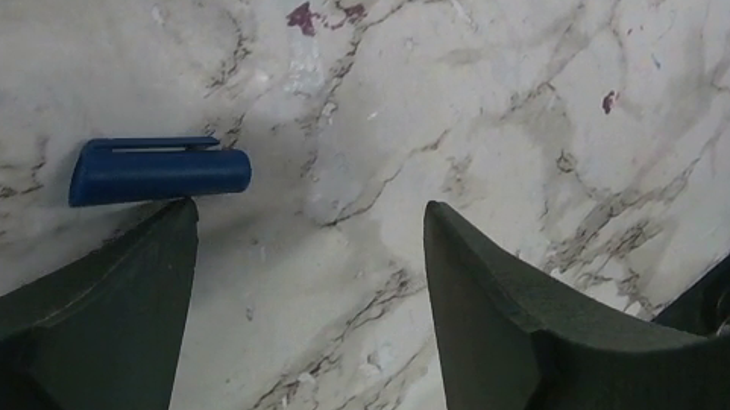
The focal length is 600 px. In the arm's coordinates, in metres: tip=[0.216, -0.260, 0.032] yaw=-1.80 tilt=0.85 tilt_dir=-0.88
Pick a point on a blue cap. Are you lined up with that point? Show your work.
Blue cap: at (116, 170)
Where the gripper would land if lowered vertically: (270, 193)
Error right in the image ≈ -0.043 m
Error up in the image ≈ 0.016 m
Image right, in the arm's axes = (cos(yaw), sin(yaw)) = (cos(-1.80), sin(-1.80)) = (-0.227, -0.974)
Image up, in the arm's axes = (-sin(yaw), cos(yaw)) = (0.974, -0.227)
Move = error right × image right + error up × image up = -0.043 × (-0.227, -0.974) + 0.016 × (0.974, -0.227) = (0.025, 0.038) m
Goal = tip + move = (0.216, -0.260) + (0.025, 0.038) = (0.241, -0.222) m
Length of the move = √(0.025² + 0.038²) = 0.045 m
Lined up (within 0.02 m)? 0.045 ≥ 0.02, so no
